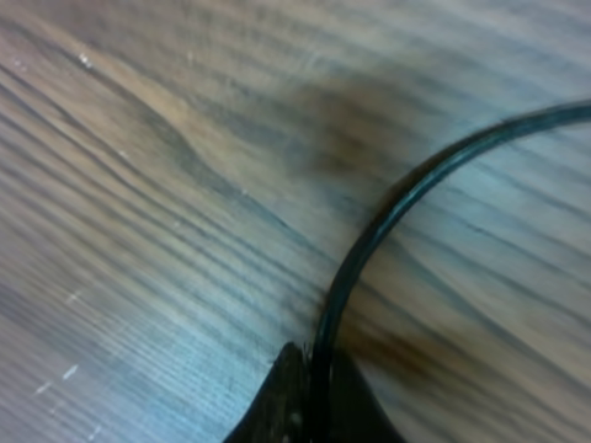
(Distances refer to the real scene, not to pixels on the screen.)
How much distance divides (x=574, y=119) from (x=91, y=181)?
0.412 ft

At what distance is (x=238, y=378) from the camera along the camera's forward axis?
11.3 cm

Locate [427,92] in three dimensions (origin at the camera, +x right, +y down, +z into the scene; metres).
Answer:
(0.032, -0.032, 0.095)

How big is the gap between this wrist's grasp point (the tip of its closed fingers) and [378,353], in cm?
1.8

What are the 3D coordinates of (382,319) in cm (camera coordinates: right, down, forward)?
(2.3, 2.6, 10.4)

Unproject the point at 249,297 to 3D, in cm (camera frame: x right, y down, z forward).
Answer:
(-1.2, 2.1, 11.0)

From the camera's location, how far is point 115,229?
11.5cm

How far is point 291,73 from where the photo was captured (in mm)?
101

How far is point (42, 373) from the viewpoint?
12.5cm

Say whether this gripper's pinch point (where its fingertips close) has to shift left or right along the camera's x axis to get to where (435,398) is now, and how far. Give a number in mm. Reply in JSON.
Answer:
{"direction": "right", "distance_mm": 30}

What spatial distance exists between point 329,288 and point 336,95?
5.0cm

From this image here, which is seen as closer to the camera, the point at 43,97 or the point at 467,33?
the point at 467,33

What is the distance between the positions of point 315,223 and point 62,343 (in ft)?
0.275

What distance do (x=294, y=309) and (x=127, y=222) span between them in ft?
0.171

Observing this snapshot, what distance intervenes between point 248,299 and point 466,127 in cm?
7.2

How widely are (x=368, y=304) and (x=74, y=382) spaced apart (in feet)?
0.297

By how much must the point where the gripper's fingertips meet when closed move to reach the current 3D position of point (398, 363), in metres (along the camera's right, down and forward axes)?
(0.020, 0.004, 0.010)

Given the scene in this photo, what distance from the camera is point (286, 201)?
105 mm

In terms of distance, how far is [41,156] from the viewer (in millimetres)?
116

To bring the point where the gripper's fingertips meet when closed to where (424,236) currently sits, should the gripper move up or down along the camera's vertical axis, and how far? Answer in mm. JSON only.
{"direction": "up", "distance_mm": 30}

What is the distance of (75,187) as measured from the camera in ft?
0.378

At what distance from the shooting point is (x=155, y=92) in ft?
0.354

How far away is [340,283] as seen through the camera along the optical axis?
105 mm
